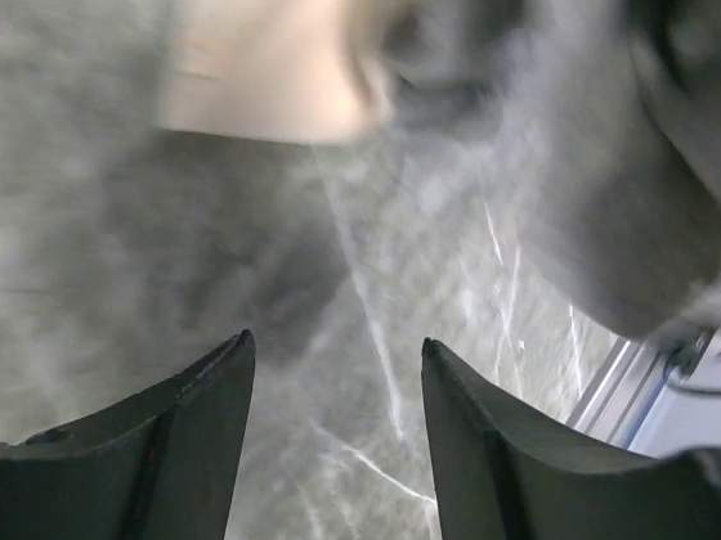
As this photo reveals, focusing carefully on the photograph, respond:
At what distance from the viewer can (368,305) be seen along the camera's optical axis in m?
0.198

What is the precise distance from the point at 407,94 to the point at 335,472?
152mm

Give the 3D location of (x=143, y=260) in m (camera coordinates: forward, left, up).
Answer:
(0.148, 0.064, 0.003)

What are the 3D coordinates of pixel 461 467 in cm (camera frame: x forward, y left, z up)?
(9.3, -1.9, -3.7)

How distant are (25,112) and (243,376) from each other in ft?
0.288

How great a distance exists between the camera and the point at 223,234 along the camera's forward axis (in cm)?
16.1

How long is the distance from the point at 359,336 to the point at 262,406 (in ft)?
0.152

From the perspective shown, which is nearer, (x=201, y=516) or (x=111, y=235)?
(x=201, y=516)

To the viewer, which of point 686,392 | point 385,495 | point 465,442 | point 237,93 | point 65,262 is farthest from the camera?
point 686,392

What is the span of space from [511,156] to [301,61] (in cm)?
11.2

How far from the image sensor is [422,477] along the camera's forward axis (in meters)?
0.230

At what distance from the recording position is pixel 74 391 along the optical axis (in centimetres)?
14.2

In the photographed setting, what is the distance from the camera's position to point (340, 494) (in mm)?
203

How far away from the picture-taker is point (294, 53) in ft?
0.548

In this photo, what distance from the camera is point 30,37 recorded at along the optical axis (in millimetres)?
127

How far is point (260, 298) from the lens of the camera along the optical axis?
0.172 metres

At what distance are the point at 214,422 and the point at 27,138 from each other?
0.088m

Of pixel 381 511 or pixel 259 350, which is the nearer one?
pixel 259 350

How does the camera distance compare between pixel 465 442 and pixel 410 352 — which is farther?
pixel 410 352

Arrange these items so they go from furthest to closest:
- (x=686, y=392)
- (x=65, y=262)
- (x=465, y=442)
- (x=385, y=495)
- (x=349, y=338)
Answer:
(x=686, y=392)
(x=385, y=495)
(x=349, y=338)
(x=65, y=262)
(x=465, y=442)

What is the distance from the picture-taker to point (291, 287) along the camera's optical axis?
7.00 inches

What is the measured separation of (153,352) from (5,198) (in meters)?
0.058

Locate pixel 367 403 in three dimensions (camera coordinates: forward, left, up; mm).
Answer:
(204, -3, -55)
